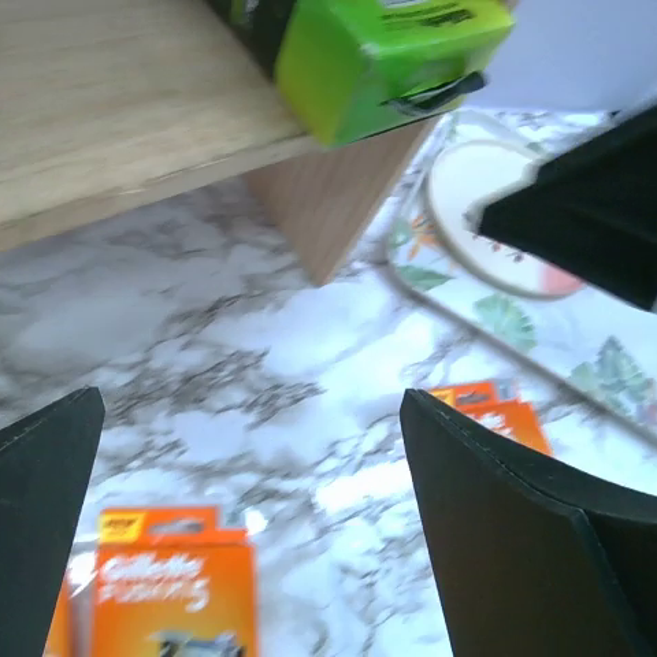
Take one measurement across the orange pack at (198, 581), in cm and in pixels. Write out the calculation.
Actual size ≈ 9.7 cm
Edge pixels: (96, 581), (255, 581)
Size in the image = 255 - 96 = 159 px
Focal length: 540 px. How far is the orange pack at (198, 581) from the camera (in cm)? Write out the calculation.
Distance = focal length * actual size / size in the image = 540 * 9.7 / 159 = 32.9 cm
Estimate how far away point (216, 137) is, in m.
0.240
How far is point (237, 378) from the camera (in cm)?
42.6
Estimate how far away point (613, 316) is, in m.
0.564
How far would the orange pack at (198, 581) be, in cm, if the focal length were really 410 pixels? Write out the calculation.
Distance = focal length * actual size / size in the image = 410 * 9.7 / 159 = 25.0 cm
